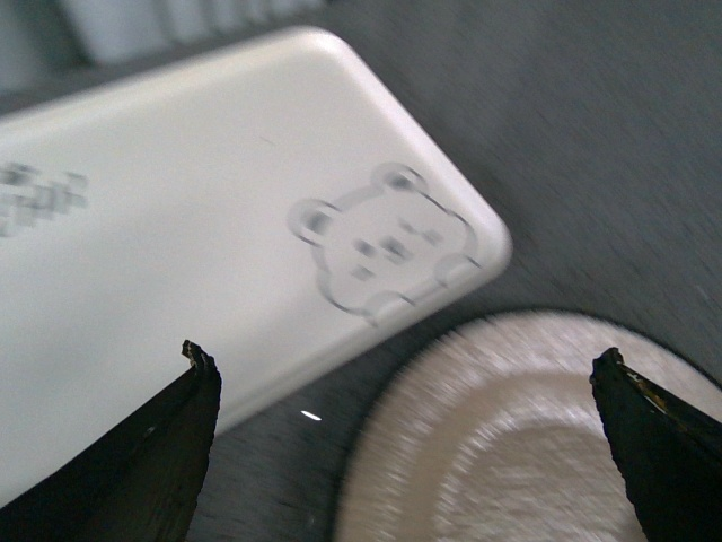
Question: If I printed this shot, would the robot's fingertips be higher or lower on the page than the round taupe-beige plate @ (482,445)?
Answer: higher

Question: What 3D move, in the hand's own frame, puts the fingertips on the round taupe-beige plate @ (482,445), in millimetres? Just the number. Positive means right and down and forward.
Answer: [+51, +119, +75]

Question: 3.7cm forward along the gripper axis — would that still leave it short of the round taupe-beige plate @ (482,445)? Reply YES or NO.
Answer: YES

